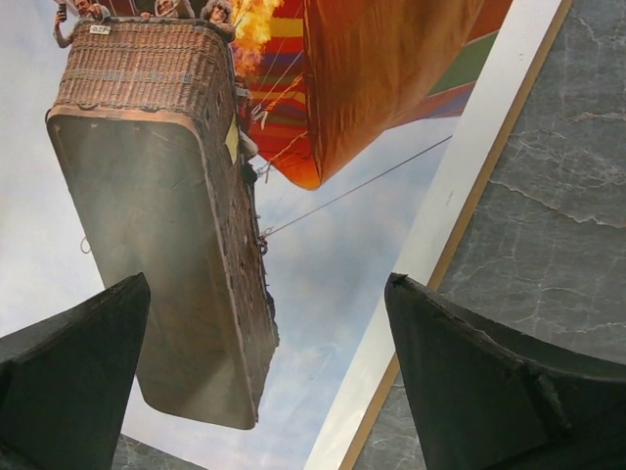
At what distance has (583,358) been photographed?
8.1cm

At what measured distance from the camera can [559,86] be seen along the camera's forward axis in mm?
181

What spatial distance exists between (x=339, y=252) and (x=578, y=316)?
110 mm

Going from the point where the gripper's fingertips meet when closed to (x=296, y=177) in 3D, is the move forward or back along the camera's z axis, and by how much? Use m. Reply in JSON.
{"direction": "forward", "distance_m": 0.042}

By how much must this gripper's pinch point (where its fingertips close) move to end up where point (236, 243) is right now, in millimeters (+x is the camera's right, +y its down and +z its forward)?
(-20, -13, 49)

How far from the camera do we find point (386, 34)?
17.8 centimetres

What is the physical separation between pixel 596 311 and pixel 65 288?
253 millimetres

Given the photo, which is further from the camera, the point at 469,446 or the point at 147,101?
the point at 147,101

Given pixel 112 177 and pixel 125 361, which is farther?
pixel 112 177

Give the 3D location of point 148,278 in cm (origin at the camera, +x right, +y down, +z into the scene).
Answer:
(-8.2, 2.2, 20.3)

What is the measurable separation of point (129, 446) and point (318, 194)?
177 mm

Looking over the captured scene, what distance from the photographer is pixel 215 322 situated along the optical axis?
0.20 m

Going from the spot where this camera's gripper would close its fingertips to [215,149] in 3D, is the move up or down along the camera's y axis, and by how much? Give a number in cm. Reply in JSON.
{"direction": "up", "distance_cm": 5.6}

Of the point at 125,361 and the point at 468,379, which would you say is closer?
the point at 468,379

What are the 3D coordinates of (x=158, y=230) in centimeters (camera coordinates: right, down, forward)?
(-7.5, -0.2, 19.8)

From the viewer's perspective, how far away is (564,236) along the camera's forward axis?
0.19m

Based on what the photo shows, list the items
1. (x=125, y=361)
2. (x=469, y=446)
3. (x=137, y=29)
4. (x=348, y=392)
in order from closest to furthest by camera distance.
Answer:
(x=469, y=446) → (x=125, y=361) → (x=137, y=29) → (x=348, y=392)

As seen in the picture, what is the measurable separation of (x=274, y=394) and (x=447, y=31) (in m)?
0.18

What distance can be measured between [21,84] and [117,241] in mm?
87

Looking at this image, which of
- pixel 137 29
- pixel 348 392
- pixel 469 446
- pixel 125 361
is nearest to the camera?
pixel 469 446

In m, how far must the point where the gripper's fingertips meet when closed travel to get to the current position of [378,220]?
0.07

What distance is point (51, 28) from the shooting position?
0.18m

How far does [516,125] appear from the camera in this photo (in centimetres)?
18.5

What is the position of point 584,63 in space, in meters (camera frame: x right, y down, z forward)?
(0.107, -0.069, 0.179)

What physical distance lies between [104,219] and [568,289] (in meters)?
0.22

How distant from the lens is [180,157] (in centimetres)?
19.1

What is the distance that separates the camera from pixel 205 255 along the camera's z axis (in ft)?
0.65
